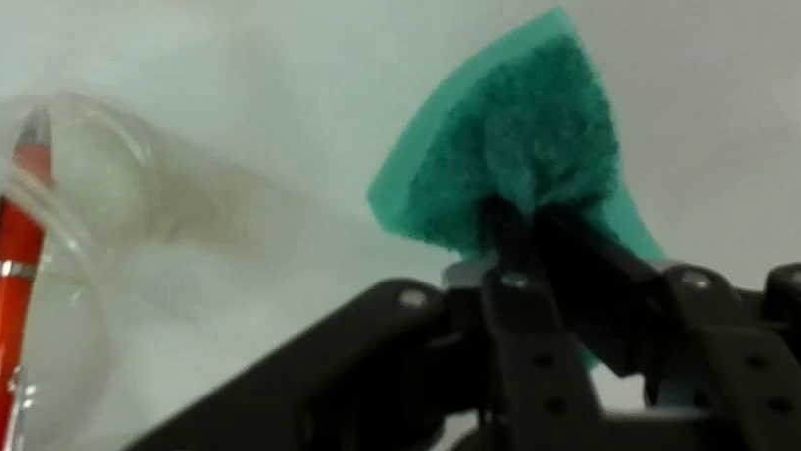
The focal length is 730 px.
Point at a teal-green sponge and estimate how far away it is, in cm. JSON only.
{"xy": [520, 128], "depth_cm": 16.5}
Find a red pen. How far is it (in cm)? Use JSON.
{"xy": [0, 306], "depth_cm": 17.3}
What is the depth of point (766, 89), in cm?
20.9
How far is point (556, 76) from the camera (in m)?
0.16
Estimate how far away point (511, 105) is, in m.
0.16
